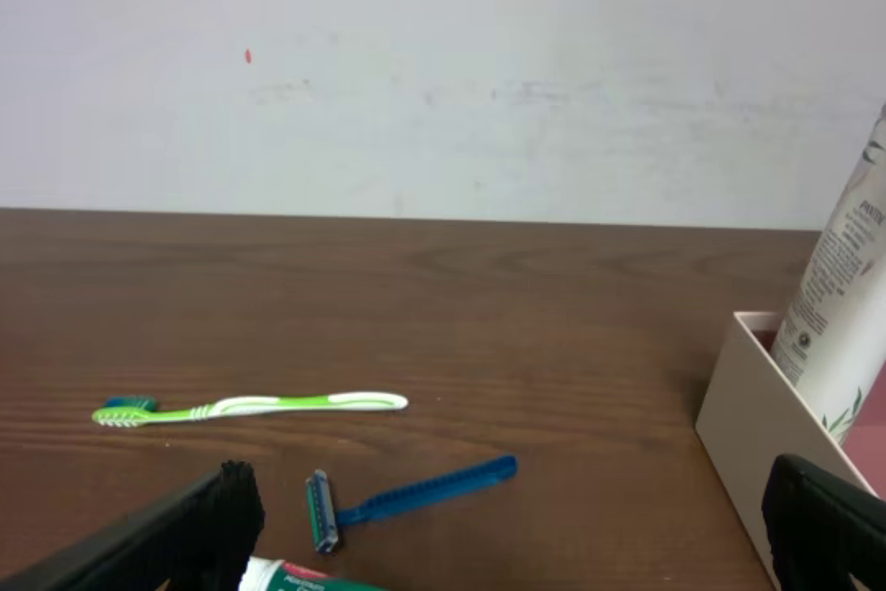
Robot self-check: advance 9.3cm in gripper direction; still short of the blue razor?
Yes
The blue razor: how far above or below the gripper axis, as the wrist camera sees it in centimetres? Tell me briefly.
About 15.3cm down.
Looking at the image, how far left or right of the fingertips is the blue razor in centimetres? Tell me briefly.
Around 3.7cm to the left.
